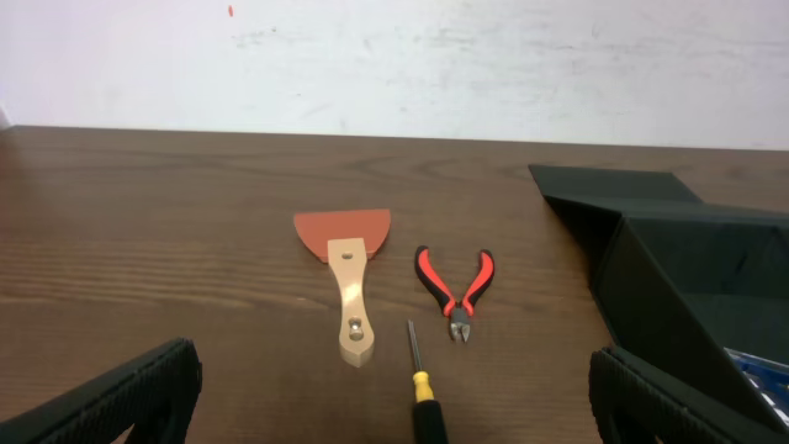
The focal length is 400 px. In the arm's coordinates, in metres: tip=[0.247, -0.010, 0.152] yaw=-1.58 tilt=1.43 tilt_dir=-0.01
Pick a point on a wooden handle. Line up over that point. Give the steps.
Wooden handle: pixel (348, 278)
Going straight down, the gripper lands: below the image
Error right in the image ≈ -0.036 m
Error up in the image ≈ 0.192 m
Image right, in the arm's axes = (cos(yaw), sin(yaw)) = (cos(-1.58), sin(-1.58)) = (-0.009, -1.000)
Image up, in the arm's axes = (-sin(yaw), cos(yaw)) = (1.000, -0.009)
Move = error right * image right + error up * image up = -0.036 * (-0.009, -1.000) + 0.192 * (1.000, -0.009) = (0.192, 0.034) m
New position = tip + move = (0.247, -0.010) + (0.192, 0.034) = (0.439, 0.024) m
Length of the move = sqrt(0.192^2 + 0.034^2) = 0.195 m
Lined up before the move (within 0.02 m)? 0.195 >= 0.02, so no
